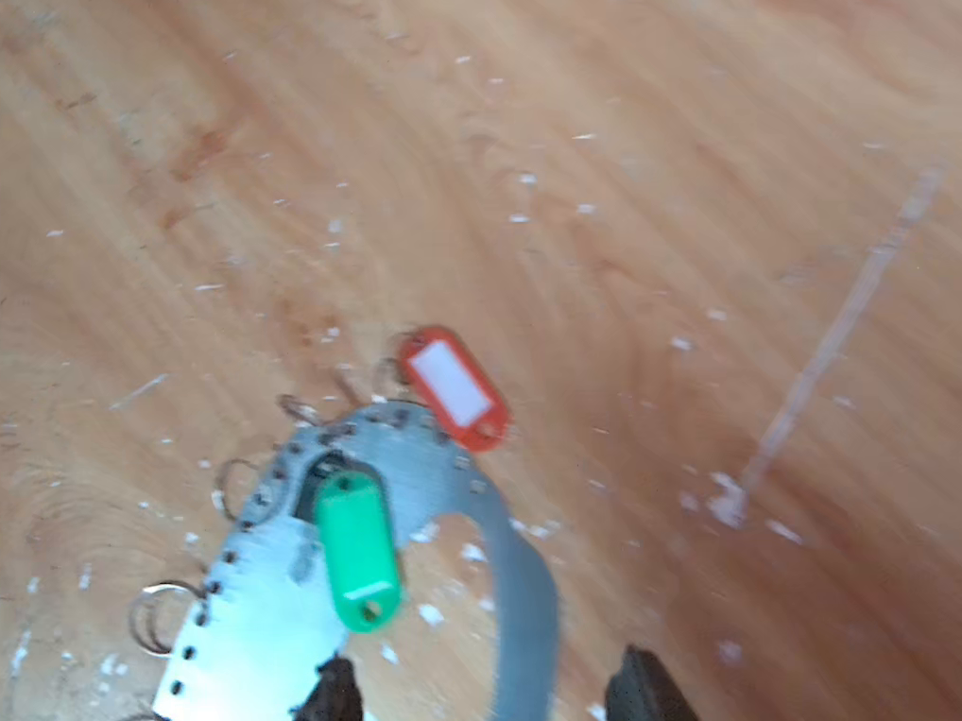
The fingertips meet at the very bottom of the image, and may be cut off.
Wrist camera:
Question: I need to line up with the orange-red oblong plastic key tag at (436,360). How far sideways in inches? Just the number. Count left as positive.
Answer: +1.0

Question: is the green-tagged key at (348,502) on the gripper's right side
Return a boolean.
Answer: False

Question: How far away along the pointing direction is the orange-red oblong plastic key tag at (436,360) from the gripper fingertips in inches? Just the number.
Answer: 5.8

Question: What is the remaining forward travel for the fingers to reach the green-tagged key at (348,502) in inches? Just the number.
Answer: 4.2

